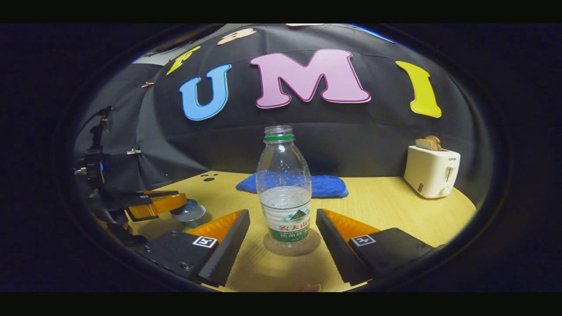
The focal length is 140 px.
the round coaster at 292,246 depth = 196 mm.
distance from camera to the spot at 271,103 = 528 mm.
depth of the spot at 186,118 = 593 mm.
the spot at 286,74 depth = 451 mm.
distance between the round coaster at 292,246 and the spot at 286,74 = 620 mm.
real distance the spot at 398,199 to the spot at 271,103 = 607 mm.
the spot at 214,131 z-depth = 633 mm.
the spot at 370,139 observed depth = 482 mm.
